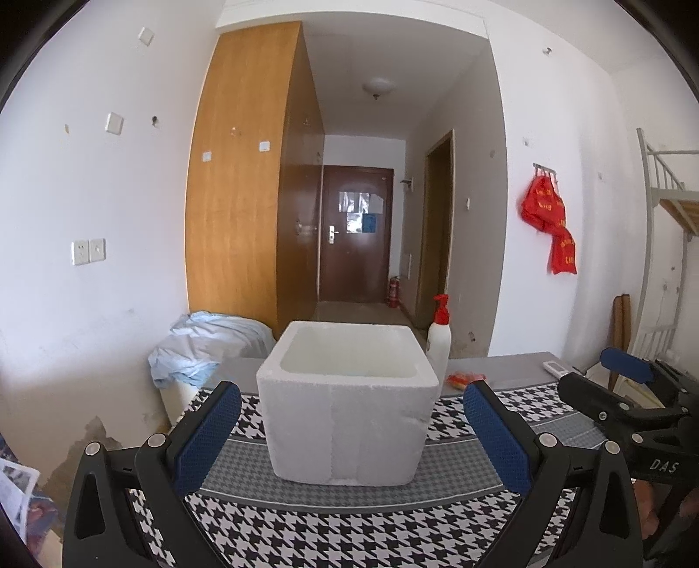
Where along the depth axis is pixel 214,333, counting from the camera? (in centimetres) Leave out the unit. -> 129
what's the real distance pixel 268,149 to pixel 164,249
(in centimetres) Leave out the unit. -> 78
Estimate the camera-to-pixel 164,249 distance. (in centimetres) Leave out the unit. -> 115
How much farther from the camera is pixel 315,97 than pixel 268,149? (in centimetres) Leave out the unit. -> 85
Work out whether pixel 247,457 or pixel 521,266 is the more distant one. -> pixel 521,266
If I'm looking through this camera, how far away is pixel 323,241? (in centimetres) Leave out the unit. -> 384
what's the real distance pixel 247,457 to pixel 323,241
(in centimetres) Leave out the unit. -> 371
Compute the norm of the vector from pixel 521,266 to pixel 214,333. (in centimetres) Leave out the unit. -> 176
